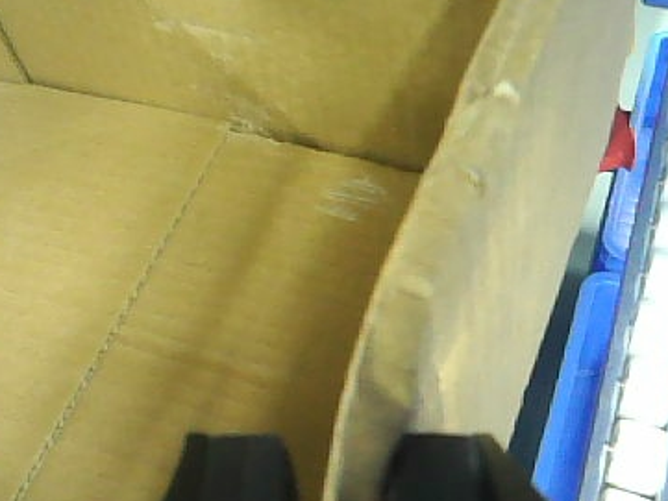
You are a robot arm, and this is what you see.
Between the point at [167, 134] and the point at [367, 365], the one that lies farther from the camera is the point at [167, 134].
Between the point at [267, 141] and the point at [480, 183], the one that lies farther from the camera is the point at [267, 141].
Between the point at [482, 359] and the point at [34, 365], the one that lies farther from the camera is the point at [34, 365].
The camera is separated from the point at [89, 73] by 40.3 cm.
